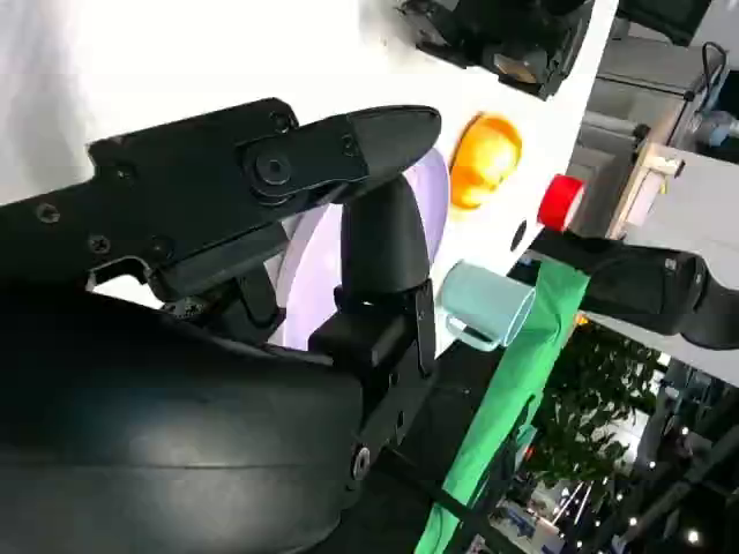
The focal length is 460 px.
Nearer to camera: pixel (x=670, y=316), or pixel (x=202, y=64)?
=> Pixel (x=202, y=64).
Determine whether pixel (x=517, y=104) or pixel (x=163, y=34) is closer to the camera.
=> Pixel (x=163, y=34).
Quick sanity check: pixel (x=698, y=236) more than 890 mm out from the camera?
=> Yep.
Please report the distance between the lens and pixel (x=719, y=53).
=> 1911 mm.
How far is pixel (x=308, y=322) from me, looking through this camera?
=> 329 mm.
